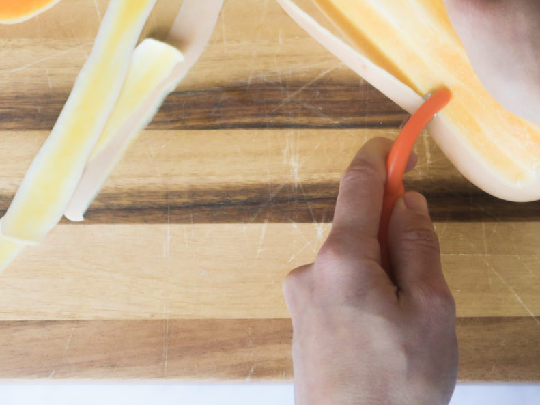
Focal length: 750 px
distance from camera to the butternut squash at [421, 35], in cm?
41.3cm
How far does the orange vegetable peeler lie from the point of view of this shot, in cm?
40.8cm
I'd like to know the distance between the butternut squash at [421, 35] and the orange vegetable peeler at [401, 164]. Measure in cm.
7.2cm
